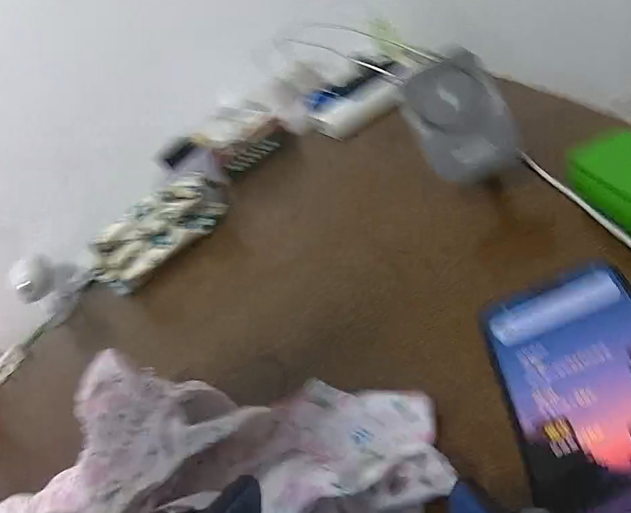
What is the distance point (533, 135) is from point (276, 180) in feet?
1.118

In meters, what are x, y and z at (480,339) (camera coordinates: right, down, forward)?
(0.086, 0.042, 0.255)

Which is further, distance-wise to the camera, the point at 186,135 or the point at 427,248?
the point at 186,135

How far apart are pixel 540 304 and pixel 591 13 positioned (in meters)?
0.806

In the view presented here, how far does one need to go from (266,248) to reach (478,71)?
261 mm

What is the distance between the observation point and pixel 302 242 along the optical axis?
0.459 metres

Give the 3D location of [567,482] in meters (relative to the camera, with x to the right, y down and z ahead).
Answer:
(0.094, 0.081, 0.158)

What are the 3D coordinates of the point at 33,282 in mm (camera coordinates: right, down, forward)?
(-480, 21, 773)

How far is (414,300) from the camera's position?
310 mm

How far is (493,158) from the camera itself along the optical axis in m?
0.327

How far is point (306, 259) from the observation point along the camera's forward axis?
16.96 inches

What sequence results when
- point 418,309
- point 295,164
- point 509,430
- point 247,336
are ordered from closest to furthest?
1. point 509,430
2. point 418,309
3. point 247,336
4. point 295,164

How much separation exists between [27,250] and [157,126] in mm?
344

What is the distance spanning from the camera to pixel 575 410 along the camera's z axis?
17.8 centimetres

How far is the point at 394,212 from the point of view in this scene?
0.410m

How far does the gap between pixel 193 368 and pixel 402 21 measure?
63.9cm

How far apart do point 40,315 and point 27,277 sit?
180mm

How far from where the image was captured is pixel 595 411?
173 mm

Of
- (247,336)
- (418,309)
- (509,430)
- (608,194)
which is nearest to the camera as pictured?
(509,430)

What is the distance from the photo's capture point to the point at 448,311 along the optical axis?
0.286 m

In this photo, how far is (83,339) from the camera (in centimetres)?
65.0

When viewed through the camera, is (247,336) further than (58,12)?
No
